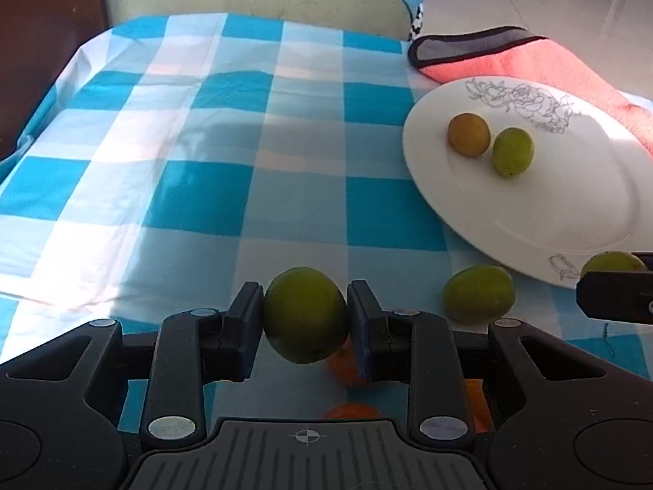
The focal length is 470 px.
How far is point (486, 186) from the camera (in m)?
0.276
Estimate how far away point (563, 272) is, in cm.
21.8
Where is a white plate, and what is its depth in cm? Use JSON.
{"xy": [593, 193], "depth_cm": 27.5}
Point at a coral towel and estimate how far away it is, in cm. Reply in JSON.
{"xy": [506, 50], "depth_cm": 38.0}
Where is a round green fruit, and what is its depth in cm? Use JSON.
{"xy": [306, 319], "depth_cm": 13.5}
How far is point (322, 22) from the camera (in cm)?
43.2
